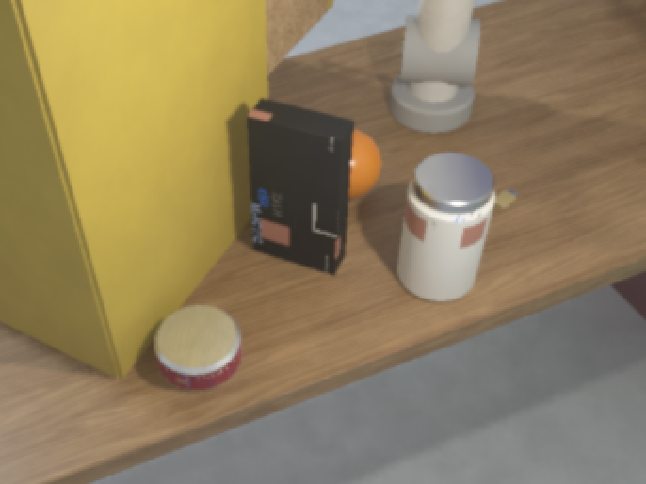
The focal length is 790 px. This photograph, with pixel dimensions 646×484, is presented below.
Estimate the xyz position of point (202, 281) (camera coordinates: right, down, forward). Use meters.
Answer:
(-0.133, 0.043, 0.858)

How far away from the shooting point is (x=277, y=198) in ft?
2.687

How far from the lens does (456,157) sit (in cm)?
79.3

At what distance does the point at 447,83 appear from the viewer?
1019mm

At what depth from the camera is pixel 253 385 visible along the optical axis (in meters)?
0.766

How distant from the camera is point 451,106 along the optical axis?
1031 mm

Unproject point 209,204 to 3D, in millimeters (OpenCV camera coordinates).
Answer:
(-118, -39, 815)

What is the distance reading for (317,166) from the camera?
30.24 inches

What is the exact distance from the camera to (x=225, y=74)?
0.752 m

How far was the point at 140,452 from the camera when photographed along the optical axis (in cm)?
72.0

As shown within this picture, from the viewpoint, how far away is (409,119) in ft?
3.414

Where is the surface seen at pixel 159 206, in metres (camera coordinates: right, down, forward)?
(-0.151, -0.033, 0.719)
